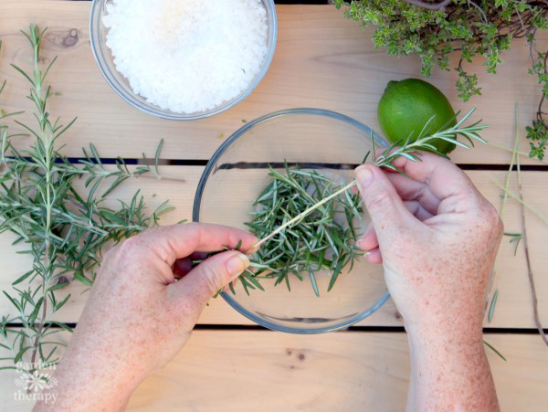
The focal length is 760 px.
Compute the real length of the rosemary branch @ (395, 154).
I'd put the rosemary branch @ (395, 154) at 17.7 cm.

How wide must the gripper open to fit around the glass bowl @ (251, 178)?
17.1 cm

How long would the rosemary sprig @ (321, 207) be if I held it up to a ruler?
It's 19.4 cm long.

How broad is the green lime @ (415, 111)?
Something like 5.5 cm.

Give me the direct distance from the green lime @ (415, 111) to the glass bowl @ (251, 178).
Best guess: 13.5 cm.

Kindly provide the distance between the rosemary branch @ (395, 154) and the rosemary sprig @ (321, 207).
Best guess: 6.4 cm.

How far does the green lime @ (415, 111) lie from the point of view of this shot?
Around 53.8 cm.

